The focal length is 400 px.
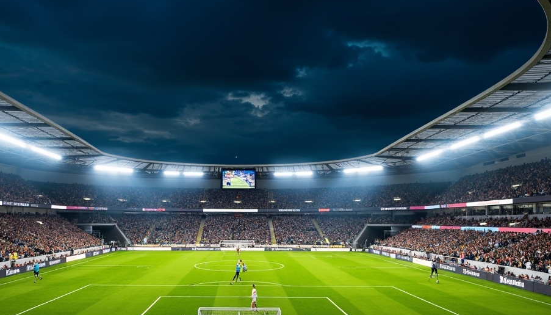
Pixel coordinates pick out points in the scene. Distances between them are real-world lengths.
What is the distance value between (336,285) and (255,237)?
4195 cm

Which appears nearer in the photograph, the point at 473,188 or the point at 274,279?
the point at 274,279

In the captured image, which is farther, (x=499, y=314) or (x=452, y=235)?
(x=452, y=235)

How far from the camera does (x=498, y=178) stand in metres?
56.8

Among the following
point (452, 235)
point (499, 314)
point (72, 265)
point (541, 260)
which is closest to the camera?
point (499, 314)

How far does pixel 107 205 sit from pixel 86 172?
8.65m

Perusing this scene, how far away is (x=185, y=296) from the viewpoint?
28.3 m

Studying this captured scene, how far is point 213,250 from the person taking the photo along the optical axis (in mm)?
66870

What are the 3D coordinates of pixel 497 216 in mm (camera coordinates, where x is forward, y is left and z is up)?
(53974, -27727, -7397)

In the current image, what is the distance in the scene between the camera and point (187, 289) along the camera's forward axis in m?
30.8

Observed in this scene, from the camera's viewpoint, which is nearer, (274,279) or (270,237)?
(274,279)

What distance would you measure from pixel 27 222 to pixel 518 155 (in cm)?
6685

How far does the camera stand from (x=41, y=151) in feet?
174

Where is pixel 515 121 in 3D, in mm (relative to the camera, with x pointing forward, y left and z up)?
(42495, -23611, 3598)

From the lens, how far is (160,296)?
2769 centimetres

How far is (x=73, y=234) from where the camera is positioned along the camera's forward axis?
59.3 m

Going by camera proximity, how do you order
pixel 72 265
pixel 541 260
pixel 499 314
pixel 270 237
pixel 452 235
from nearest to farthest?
pixel 499 314 → pixel 541 260 → pixel 72 265 → pixel 452 235 → pixel 270 237

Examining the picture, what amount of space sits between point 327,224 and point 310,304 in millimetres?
55134

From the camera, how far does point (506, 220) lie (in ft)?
164

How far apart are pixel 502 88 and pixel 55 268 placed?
44793mm

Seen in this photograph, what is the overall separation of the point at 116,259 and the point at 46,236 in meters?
10.1

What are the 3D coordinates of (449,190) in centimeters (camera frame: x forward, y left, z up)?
(6988, -2844, -536)

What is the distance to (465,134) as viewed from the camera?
164ft
